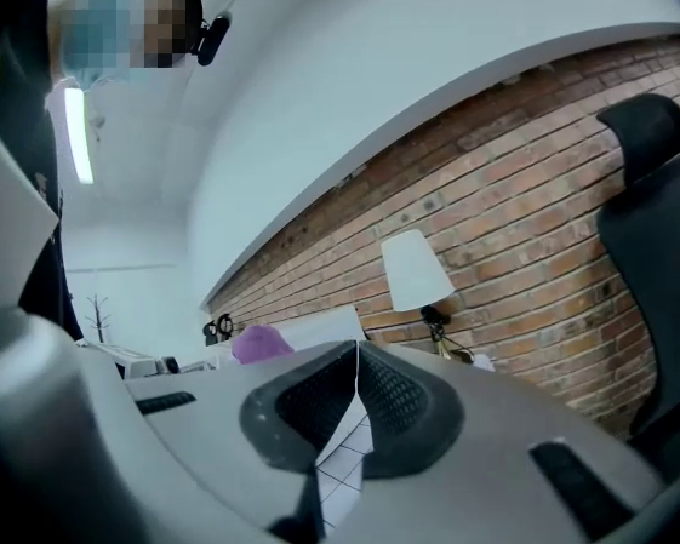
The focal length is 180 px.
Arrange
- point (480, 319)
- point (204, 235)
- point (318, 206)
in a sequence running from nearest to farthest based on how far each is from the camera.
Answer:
point (480, 319) → point (318, 206) → point (204, 235)

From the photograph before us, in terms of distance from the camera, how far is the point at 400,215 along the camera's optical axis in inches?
21.41

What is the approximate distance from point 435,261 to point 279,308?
0.922 meters

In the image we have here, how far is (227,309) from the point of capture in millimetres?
1804

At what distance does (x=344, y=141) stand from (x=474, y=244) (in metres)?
0.485

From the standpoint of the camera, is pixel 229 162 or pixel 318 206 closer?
pixel 318 206

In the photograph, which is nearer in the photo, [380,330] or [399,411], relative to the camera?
[399,411]

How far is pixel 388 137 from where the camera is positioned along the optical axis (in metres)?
0.447

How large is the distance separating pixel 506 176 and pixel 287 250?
946 millimetres

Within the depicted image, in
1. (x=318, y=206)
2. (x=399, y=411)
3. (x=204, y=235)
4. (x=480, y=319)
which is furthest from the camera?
(x=204, y=235)

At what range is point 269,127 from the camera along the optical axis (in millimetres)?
743

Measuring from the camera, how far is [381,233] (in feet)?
1.957

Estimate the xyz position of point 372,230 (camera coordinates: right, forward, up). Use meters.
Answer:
(0.113, 0.616, 0.142)

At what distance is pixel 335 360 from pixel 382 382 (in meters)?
0.026

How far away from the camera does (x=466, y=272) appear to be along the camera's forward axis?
442mm

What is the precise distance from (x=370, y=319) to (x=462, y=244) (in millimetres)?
407

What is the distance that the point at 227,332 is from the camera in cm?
140.1

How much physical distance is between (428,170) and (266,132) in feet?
2.733

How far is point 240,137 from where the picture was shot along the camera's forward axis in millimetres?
979

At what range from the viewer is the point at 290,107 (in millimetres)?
632

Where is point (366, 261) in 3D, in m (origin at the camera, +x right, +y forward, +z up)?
(0.095, 0.647, 0.038)

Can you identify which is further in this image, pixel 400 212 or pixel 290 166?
pixel 290 166

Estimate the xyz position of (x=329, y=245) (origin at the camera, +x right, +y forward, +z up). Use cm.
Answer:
(-4.6, 75.5, 11.0)
